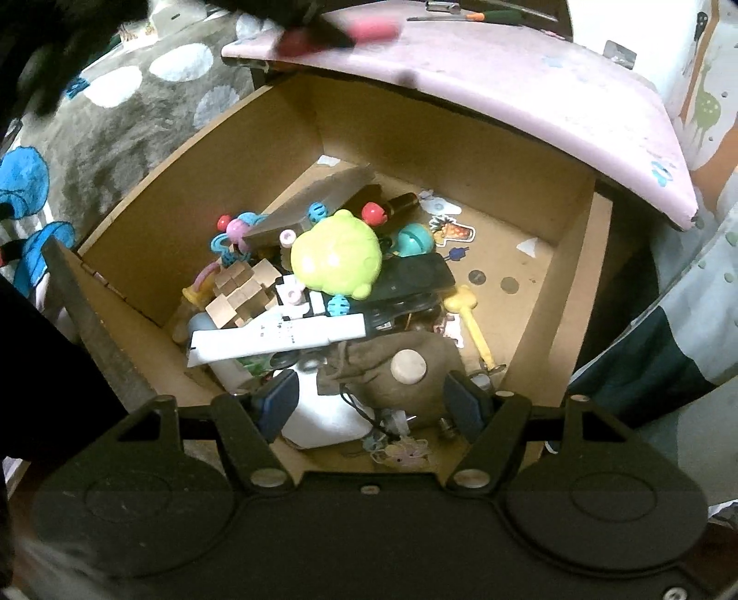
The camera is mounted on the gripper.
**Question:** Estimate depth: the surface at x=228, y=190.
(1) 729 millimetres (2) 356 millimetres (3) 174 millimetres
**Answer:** (2)

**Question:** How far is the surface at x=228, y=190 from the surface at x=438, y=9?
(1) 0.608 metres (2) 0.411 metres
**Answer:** (2)

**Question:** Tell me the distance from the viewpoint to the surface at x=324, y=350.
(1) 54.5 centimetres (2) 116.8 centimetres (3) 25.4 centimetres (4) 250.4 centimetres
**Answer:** (3)

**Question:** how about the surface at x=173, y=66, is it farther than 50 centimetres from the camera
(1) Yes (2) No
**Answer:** (2)

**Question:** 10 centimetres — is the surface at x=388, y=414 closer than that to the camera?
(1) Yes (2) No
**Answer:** (2)

